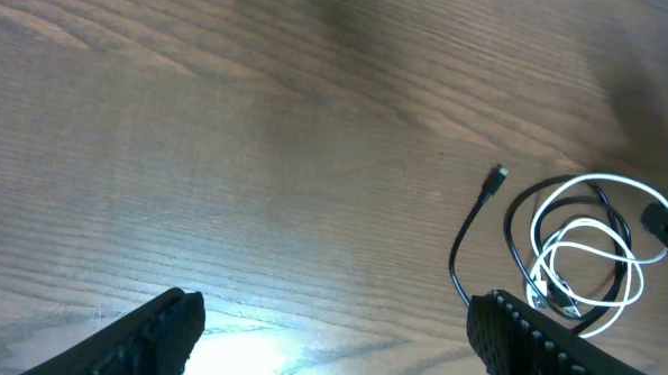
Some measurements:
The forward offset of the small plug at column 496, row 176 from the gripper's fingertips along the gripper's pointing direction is 23.0 centimetres.
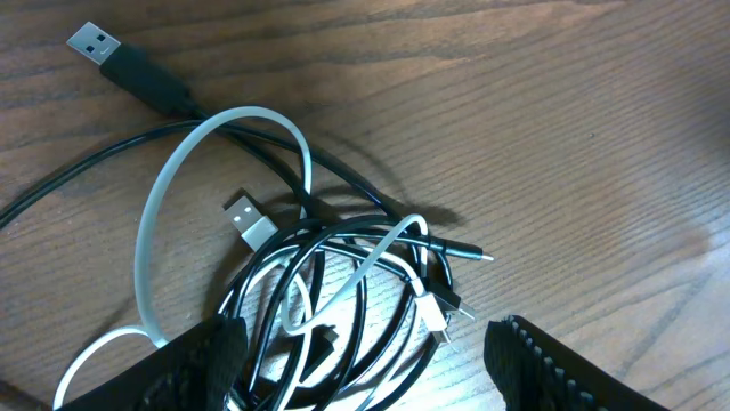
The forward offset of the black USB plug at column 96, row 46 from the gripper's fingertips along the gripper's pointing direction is 7.6 centimetres.
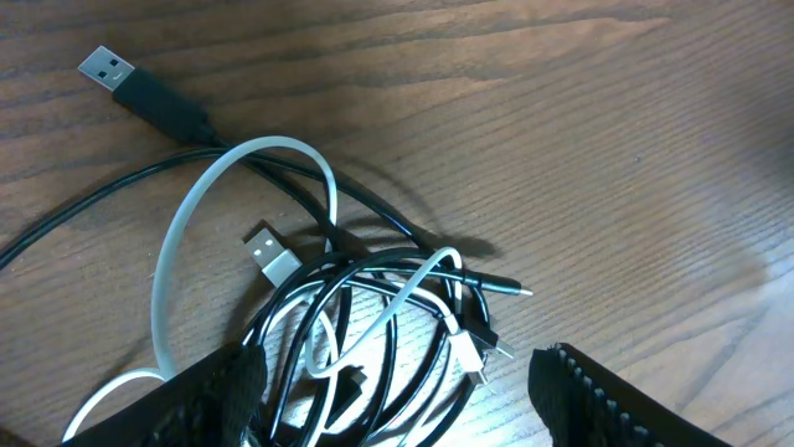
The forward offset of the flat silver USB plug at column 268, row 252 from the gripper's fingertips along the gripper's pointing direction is 7.1 centimetres.
